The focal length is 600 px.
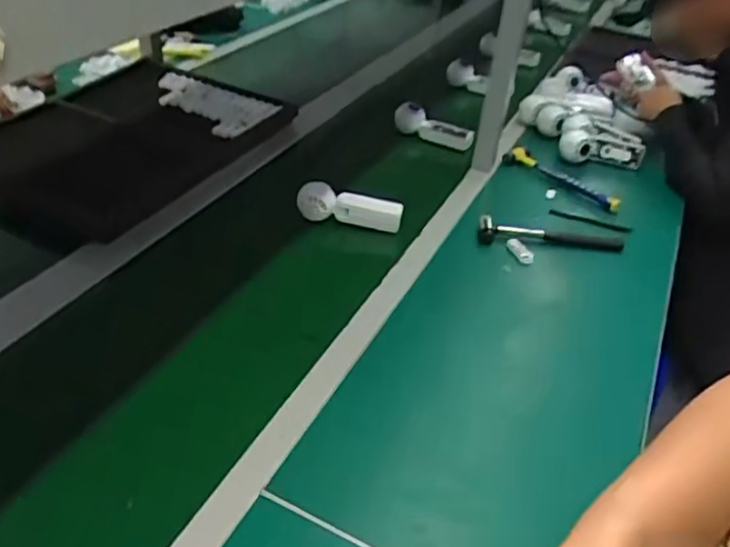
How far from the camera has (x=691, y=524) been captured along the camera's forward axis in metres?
0.301

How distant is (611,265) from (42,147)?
3.863ft

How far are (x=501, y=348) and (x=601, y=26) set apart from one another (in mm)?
1851

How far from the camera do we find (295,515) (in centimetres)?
59.6

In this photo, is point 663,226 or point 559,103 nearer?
point 663,226

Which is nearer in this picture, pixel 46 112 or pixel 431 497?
pixel 431 497

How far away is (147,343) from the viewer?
1.081 meters

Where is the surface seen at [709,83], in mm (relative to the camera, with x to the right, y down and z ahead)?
(993, -547, 1783)

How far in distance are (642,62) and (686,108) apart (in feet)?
0.663

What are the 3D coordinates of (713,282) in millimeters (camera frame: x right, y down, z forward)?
(678, 18, 1193)

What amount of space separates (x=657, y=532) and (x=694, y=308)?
1055 mm

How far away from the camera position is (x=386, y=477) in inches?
25.52

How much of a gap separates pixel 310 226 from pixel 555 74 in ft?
2.962

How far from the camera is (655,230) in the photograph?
1.106 m

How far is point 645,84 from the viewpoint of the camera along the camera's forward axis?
4.573 ft

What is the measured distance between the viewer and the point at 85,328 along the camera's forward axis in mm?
1045

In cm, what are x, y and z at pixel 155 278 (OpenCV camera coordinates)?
(-35.0, 0.9, 100.1)

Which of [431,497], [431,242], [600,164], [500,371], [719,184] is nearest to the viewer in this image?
[431,497]

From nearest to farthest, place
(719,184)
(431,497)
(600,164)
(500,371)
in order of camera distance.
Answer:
(431,497)
(500,371)
(719,184)
(600,164)

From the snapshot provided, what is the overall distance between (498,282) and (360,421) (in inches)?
13.98

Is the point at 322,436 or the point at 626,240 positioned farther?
the point at 626,240

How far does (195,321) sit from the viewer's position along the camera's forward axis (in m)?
1.059

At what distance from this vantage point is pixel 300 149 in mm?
1335
